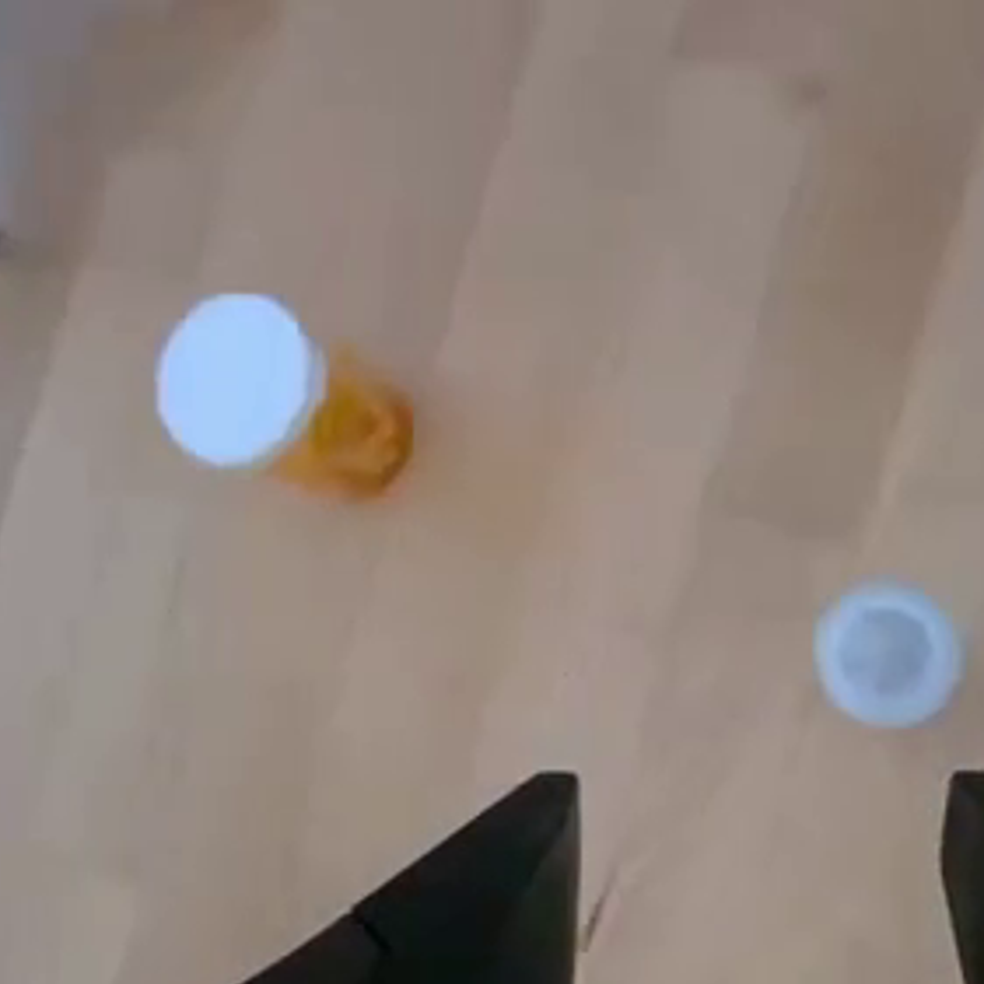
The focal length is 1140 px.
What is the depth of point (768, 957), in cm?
31.1
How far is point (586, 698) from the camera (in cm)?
33.0
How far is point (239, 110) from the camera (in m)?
0.377
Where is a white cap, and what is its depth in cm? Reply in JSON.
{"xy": [243, 365], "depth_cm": 29.2}
